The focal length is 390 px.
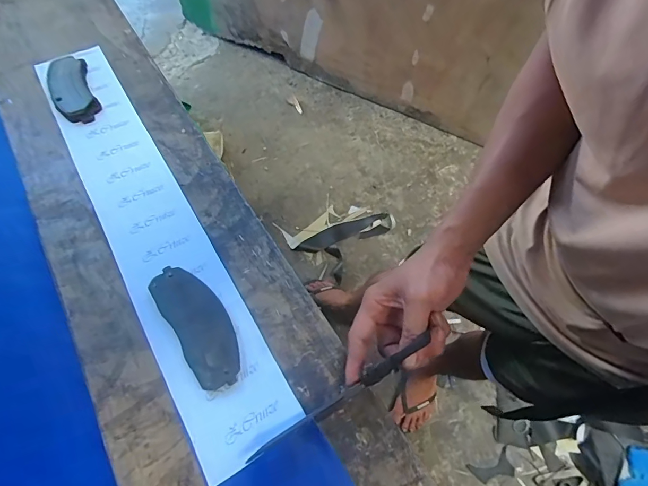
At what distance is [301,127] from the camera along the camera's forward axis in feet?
5.791

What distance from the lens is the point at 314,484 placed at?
1.151 ft

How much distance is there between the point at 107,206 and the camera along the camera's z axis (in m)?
0.491

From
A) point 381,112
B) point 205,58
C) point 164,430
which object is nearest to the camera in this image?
point 164,430

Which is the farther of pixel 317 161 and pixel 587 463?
pixel 317 161

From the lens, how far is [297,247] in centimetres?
145.4

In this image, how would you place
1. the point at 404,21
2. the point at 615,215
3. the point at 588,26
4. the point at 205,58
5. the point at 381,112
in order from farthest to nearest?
the point at 205,58 → the point at 381,112 → the point at 404,21 → the point at 615,215 → the point at 588,26

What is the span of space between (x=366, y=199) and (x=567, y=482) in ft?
3.689

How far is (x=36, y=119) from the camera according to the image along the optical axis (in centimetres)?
56.9

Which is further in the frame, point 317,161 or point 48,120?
point 317,161

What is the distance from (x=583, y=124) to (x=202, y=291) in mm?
380

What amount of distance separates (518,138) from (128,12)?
2682 mm

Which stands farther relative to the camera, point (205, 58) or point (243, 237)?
point (205, 58)

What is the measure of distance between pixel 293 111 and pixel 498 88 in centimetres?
88.2

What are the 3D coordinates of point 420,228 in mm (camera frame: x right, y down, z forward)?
(378, -56, 1518)

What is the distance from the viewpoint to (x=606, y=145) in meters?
0.262

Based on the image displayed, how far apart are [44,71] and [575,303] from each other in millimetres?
801

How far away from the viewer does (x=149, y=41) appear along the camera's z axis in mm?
2120

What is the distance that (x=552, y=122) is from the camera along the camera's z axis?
1.131 ft

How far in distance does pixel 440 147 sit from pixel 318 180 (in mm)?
594

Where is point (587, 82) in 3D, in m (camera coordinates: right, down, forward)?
(0.169, -0.103, 0.248)

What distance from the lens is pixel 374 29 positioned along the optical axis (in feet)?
5.089

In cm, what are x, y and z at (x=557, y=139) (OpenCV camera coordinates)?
(21.0, -9.3, 34.9)
